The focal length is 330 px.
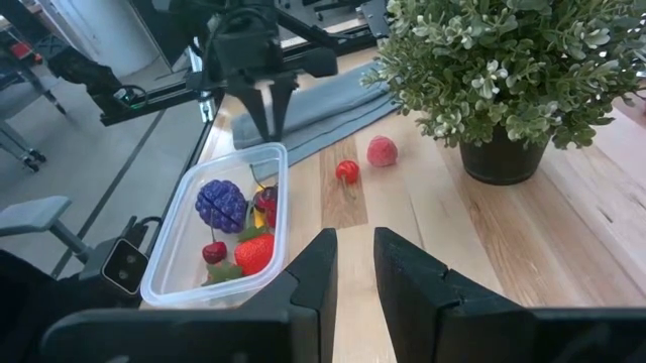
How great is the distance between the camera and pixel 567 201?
26.7cm

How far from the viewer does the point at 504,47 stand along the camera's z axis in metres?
0.18

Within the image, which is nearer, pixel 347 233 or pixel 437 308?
pixel 437 308

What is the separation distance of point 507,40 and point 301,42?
1.785 ft

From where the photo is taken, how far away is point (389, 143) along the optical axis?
34.7 cm

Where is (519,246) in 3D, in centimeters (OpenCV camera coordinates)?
(15.1, 4.8, 25.1)

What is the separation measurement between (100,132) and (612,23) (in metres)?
3.68

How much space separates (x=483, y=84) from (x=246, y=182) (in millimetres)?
271

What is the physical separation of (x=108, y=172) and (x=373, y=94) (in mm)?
2571

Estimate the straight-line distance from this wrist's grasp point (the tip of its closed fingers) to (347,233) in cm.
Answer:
20.1

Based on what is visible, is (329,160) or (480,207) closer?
(480,207)

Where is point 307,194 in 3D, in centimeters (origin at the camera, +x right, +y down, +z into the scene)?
(-1.8, 1.1, 36.3)

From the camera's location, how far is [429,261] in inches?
3.09

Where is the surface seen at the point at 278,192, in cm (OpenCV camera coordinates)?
(-4.4, 0.7, 31.6)

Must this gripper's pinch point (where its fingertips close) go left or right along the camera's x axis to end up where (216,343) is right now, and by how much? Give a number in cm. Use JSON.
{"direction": "left", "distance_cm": 2.2}

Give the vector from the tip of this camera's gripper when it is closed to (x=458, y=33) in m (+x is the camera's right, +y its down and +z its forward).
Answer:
(0.063, -0.100, 0.068)

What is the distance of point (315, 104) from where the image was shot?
485 mm

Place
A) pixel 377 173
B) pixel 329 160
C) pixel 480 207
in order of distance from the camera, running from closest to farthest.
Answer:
1. pixel 480 207
2. pixel 377 173
3. pixel 329 160

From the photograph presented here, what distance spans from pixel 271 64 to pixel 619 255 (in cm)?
35.6

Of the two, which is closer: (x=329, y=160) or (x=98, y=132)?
(x=329, y=160)

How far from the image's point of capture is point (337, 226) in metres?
0.32

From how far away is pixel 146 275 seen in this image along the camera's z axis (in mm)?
265

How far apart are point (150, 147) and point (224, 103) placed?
2.25m

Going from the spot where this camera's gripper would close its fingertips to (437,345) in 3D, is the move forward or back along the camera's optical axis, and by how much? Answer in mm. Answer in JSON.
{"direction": "back", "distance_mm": 50}

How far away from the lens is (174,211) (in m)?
0.32

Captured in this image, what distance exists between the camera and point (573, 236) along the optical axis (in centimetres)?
24.5

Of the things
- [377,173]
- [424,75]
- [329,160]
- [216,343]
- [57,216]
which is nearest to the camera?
[216,343]
